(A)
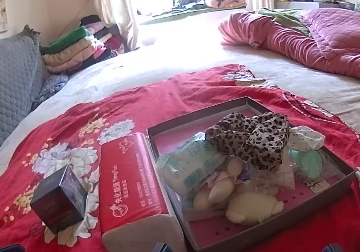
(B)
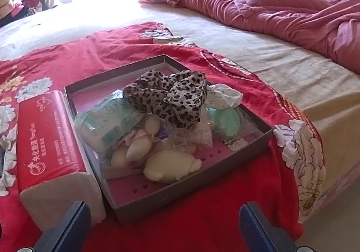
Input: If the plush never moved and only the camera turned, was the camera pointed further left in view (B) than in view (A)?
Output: No.
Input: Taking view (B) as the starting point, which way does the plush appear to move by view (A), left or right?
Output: Right.
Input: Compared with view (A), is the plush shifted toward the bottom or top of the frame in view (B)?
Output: Top.
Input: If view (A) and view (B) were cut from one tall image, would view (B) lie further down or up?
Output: Down.
